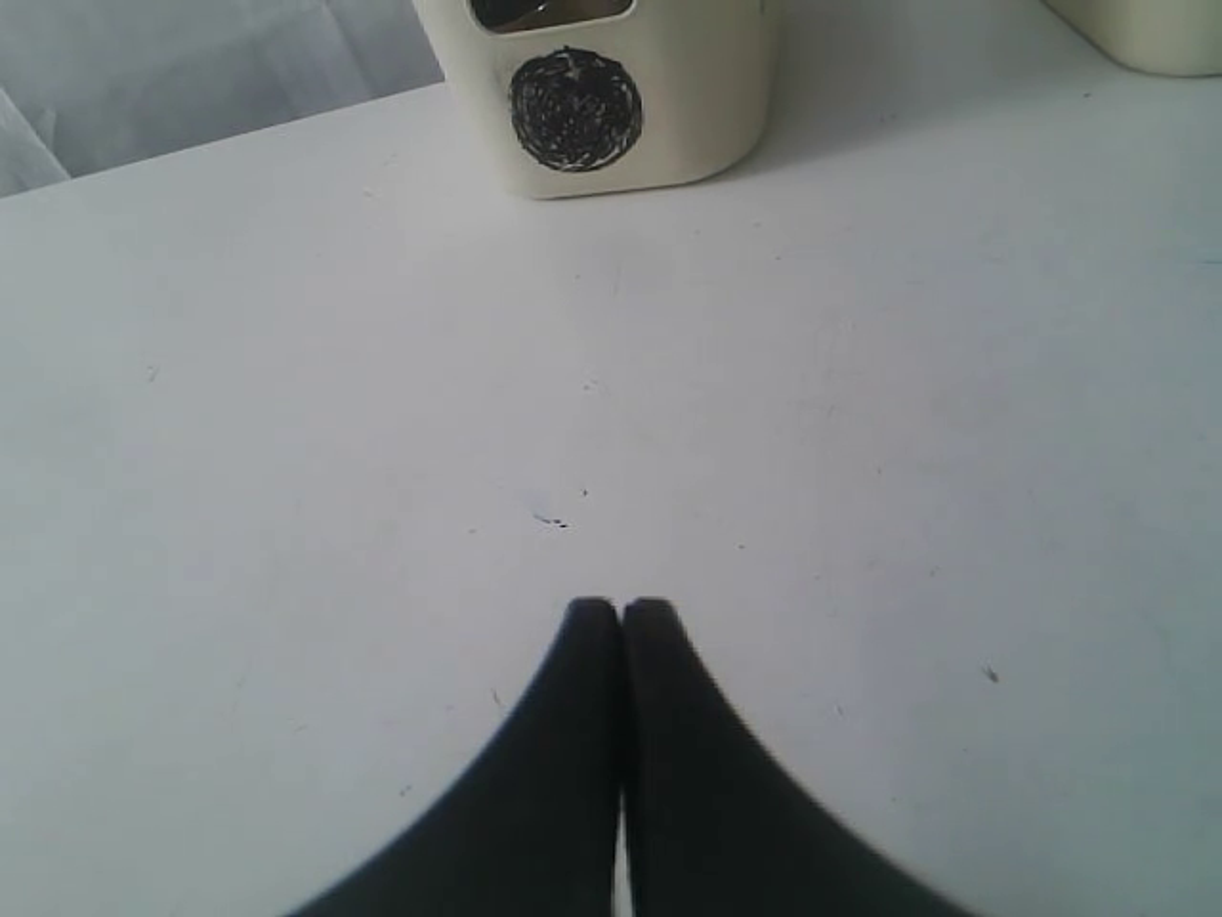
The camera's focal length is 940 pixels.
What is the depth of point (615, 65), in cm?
43.7
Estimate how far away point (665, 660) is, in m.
0.10
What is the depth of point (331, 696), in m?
0.29
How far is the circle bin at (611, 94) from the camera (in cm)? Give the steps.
Real size ≈ 15.5 cm
Edge pixels: (459, 99), (768, 99)
Size in pixels = 768 - 459 = 309 px
Depth = focal length * real size / size in pixels = 940 * 15.5 / 309 = 47.2 cm
